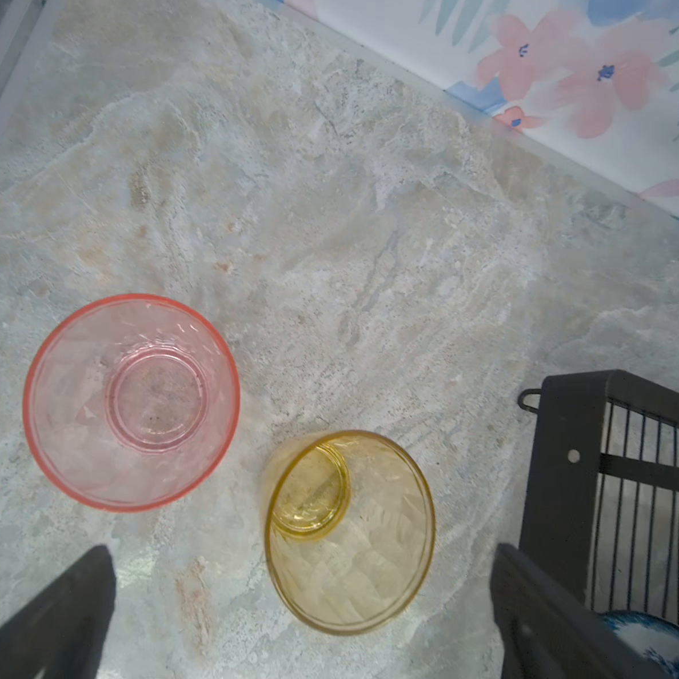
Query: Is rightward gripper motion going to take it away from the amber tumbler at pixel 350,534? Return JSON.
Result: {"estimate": false}
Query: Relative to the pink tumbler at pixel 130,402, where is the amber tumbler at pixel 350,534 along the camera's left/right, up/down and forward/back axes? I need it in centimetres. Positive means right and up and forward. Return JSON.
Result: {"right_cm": 14, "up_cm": -9, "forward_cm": 3}
